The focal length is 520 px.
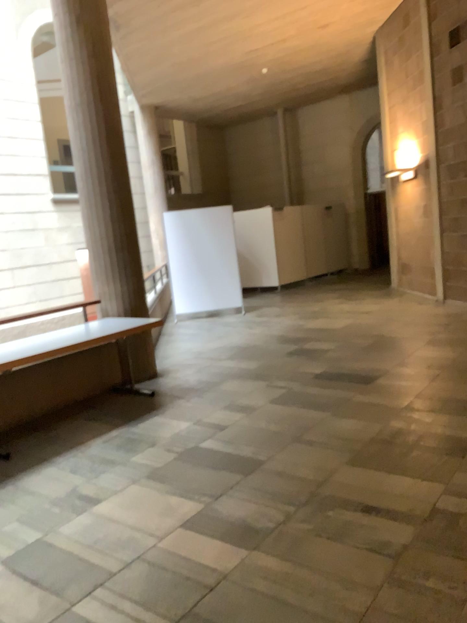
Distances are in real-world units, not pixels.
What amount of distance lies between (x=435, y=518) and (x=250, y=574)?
0.93 meters

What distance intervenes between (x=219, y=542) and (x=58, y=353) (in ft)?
7.21

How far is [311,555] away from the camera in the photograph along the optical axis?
2326 millimetres

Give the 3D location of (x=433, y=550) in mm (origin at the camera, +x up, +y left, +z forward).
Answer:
(-1039, -859, 2264)

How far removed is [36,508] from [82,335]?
1.75 m

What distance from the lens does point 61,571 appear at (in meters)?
2.39

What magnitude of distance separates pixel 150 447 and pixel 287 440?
3.18 ft

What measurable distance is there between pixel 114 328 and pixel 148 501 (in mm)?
2036

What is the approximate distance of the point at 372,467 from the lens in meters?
3.08

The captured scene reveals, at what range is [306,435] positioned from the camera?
364cm

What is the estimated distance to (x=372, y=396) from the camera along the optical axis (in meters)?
4.29

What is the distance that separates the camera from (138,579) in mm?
2279

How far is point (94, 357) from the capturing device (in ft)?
15.9

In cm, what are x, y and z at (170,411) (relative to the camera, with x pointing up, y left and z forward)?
(-86, 54, 444)

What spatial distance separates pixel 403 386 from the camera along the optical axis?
175 inches

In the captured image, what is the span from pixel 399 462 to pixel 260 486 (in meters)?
0.84

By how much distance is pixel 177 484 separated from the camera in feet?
10.3

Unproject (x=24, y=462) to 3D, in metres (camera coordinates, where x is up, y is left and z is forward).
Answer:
(-1.08, 1.49, 3.71)
